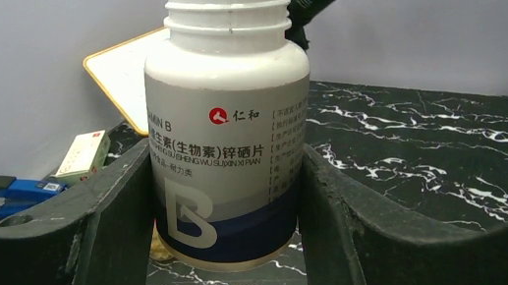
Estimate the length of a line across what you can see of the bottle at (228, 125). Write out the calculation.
Physical size ≈ 4.5 cm
Edge pixels: (149, 125), (304, 125)
Size in pixels = 304 - 149 = 155 px
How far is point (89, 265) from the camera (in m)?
0.077
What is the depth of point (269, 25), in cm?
10.2
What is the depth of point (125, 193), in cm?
10.2
